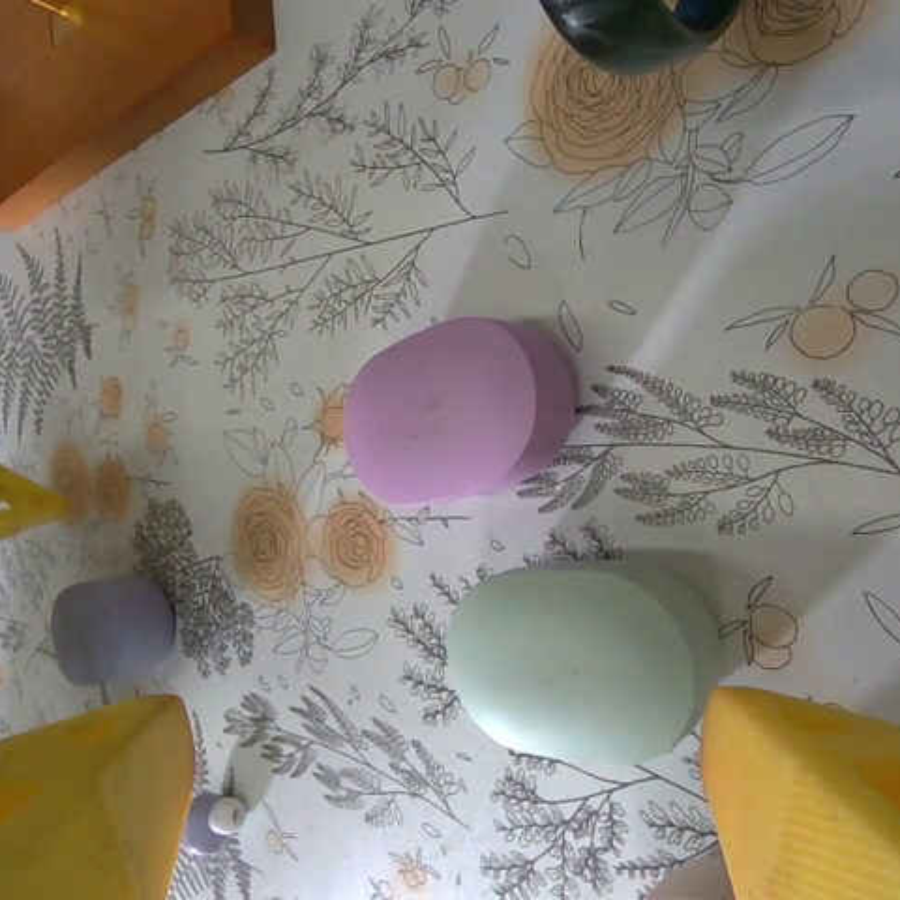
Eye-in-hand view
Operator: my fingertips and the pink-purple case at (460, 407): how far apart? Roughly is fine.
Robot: Around 8 centimetres
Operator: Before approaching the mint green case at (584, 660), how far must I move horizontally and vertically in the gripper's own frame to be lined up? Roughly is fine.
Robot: Right 3 centimetres, then down 3 centimetres
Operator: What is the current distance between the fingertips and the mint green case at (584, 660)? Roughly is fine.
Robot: Around 6 centimetres
